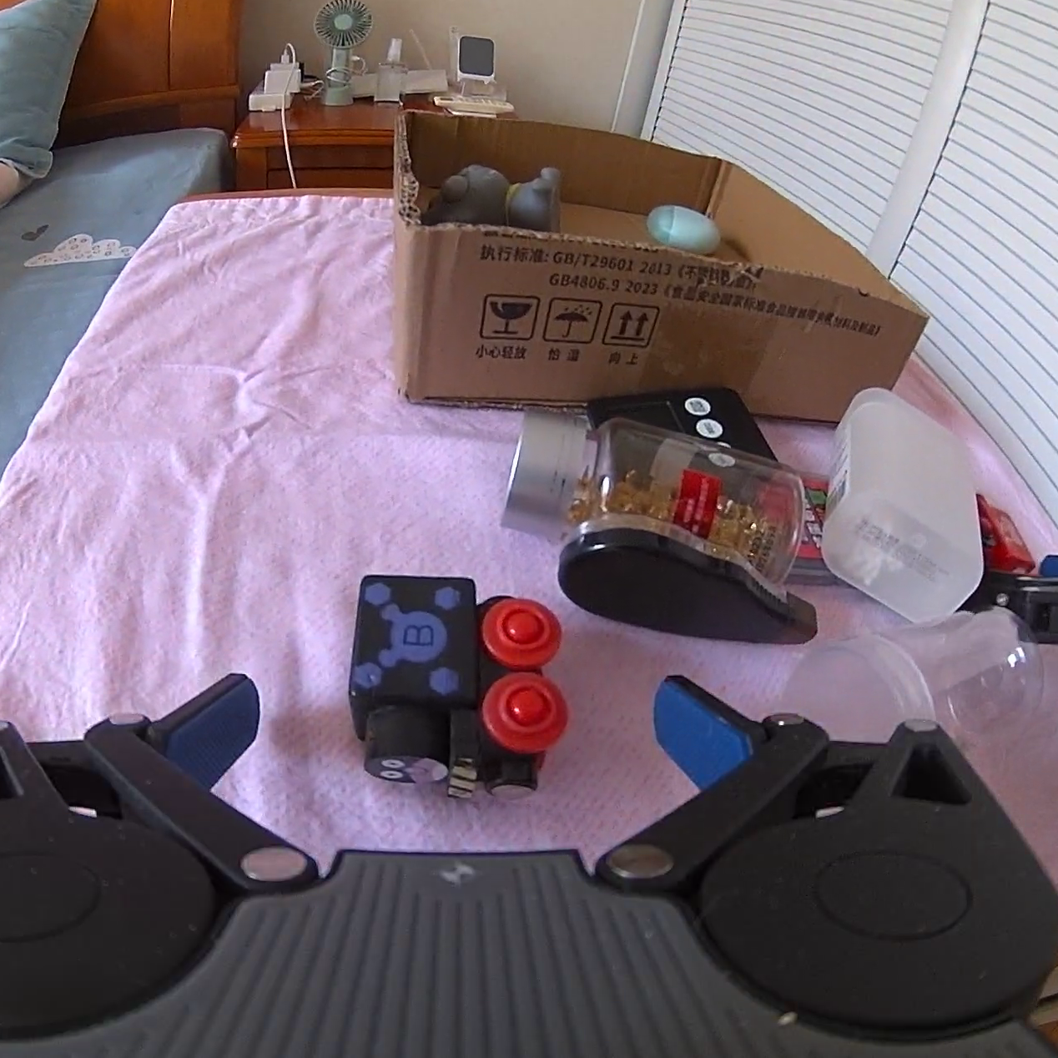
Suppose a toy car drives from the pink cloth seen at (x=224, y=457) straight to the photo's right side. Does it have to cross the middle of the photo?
yes
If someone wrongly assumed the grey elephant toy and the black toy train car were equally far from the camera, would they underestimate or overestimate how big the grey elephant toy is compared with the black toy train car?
underestimate
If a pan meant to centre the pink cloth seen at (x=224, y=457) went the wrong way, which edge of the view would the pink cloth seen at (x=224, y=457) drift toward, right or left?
left
